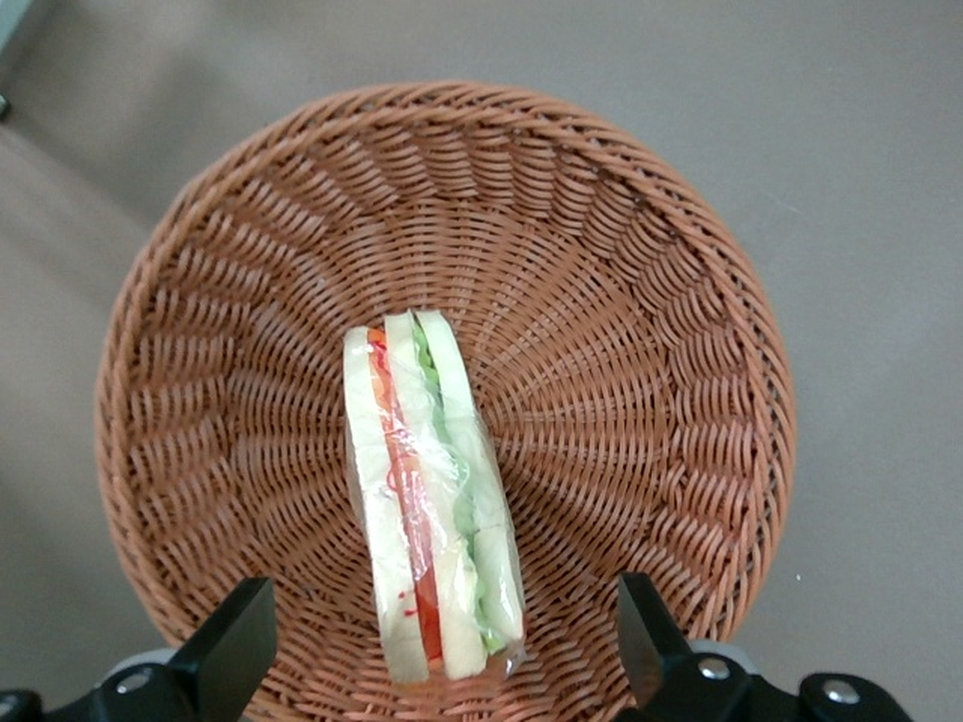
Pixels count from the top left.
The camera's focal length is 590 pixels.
How far up or down in the gripper frame must the TCP shift to be aligned with the basket at [632, 286] in inches? Roughly is fine. Format: JSON Count up as positive.
Answer:
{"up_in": 3}
How much farther forward along the tool axis is the basket at [632, 286] than the fingertips in inches? Roughly is fine. Format: JSON
Answer:
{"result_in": 5}
Sideways, where's the basket at [632, 286] compared to the fingertips in inches? Roughly is fine. Format: JSON Count right as positive.
Answer:
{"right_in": 3}
